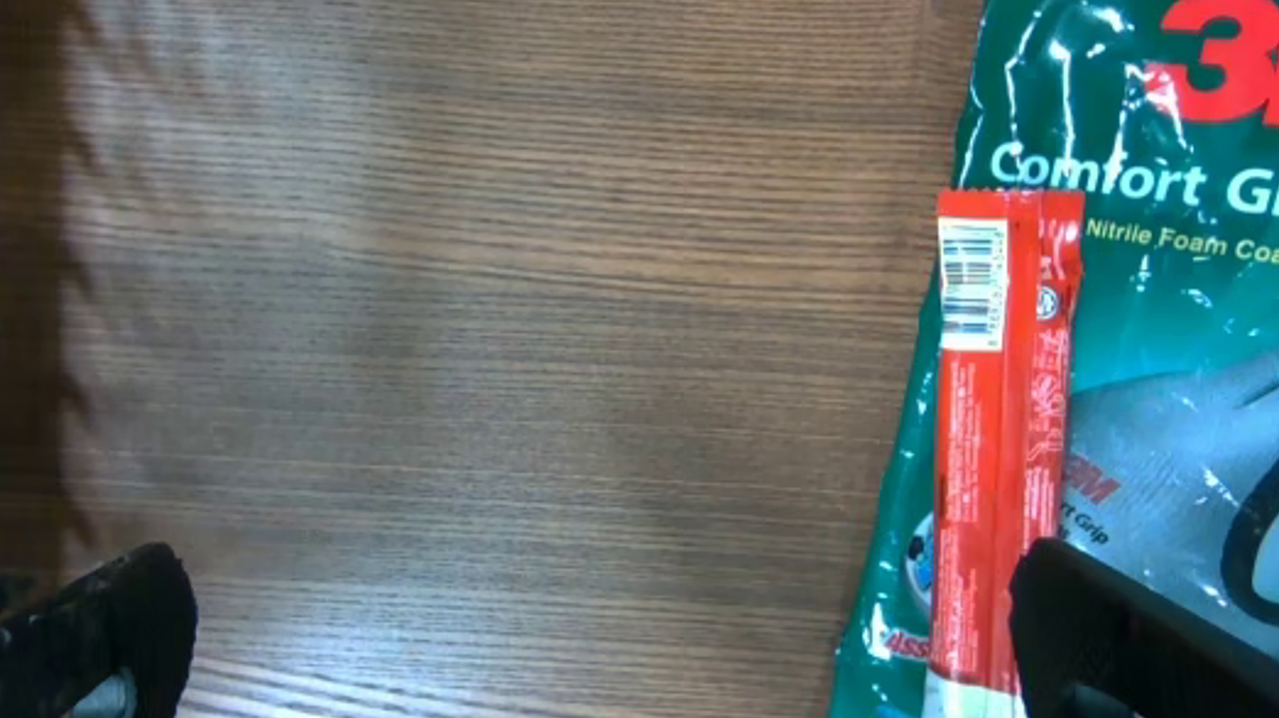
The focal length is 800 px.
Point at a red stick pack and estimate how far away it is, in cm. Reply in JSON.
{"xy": [1005, 229], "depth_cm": 19.1}
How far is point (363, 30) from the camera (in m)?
0.22
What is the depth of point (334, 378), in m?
0.23
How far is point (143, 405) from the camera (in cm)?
23.4
